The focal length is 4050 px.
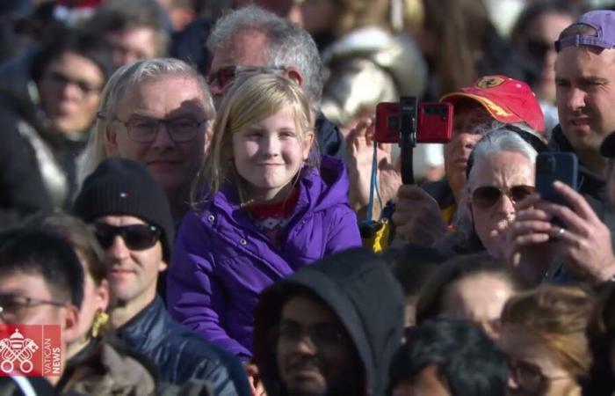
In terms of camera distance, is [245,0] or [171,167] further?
[245,0]

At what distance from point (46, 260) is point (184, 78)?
335 cm

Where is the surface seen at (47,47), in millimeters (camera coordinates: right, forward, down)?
(-1285, 19984, -743)

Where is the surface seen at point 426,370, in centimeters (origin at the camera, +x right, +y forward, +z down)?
(30, 1018, 43)

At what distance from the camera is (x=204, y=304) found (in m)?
13.1

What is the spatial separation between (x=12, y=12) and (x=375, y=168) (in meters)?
10.0

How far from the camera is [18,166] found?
18.5 metres

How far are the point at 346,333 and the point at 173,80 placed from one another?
12.8 ft

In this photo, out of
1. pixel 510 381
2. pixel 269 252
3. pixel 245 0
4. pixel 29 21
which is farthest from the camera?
pixel 29 21

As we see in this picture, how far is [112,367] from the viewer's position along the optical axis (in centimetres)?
1082

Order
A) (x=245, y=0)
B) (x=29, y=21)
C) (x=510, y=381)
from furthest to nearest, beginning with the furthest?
(x=29, y=21) > (x=245, y=0) > (x=510, y=381)

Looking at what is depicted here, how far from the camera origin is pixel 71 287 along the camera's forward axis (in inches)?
439

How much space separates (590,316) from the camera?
10656 mm

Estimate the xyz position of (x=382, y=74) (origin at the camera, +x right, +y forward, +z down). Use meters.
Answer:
(0.36, 19.16, -0.58)

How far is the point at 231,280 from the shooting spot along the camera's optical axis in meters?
13.1

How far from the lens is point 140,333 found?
11852 mm

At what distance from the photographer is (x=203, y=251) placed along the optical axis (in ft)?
43.3

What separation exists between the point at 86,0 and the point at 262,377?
12094mm

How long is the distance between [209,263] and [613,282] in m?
2.46

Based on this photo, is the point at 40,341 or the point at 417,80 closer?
the point at 40,341

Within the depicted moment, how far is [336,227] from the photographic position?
1334 centimetres

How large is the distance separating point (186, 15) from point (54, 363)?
47.1 feet

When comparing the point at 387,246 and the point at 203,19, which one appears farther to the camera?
the point at 203,19
